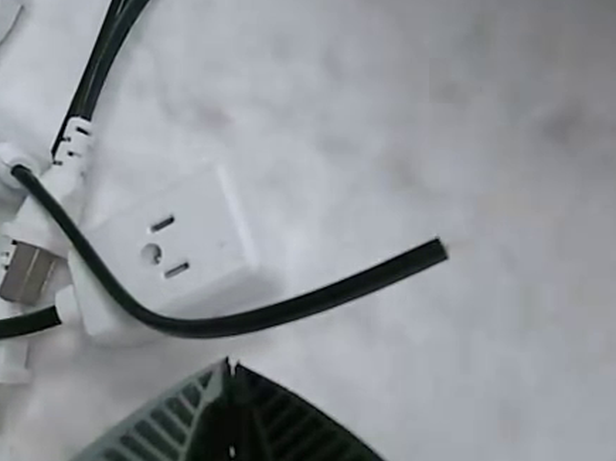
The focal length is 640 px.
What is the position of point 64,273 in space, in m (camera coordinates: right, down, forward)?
(-0.068, 0.012, 0.175)

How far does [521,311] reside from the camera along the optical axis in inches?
5.43

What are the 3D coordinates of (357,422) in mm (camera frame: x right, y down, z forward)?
(11, 43, 143)

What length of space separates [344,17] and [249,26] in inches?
1.07

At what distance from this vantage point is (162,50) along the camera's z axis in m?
0.188

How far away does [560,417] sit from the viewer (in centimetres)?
13.0

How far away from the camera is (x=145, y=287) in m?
0.144

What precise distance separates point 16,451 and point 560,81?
16.7 centimetres

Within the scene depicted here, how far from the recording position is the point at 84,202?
180 mm

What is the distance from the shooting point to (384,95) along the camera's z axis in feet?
0.529

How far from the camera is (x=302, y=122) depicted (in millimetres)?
167

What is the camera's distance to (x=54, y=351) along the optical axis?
17.5cm

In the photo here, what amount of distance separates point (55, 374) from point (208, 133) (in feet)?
0.260

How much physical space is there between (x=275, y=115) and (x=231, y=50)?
25mm

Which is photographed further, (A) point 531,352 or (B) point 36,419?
(B) point 36,419

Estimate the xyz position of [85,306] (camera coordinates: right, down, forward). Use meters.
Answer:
(-0.054, 0.018, 0.151)

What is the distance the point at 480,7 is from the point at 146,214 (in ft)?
0.307

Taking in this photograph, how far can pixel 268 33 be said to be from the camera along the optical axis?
17.7cm

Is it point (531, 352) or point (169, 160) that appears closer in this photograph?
point (531, 352)

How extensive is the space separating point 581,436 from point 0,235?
0.544 feet

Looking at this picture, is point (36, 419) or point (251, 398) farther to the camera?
point (36, 419)
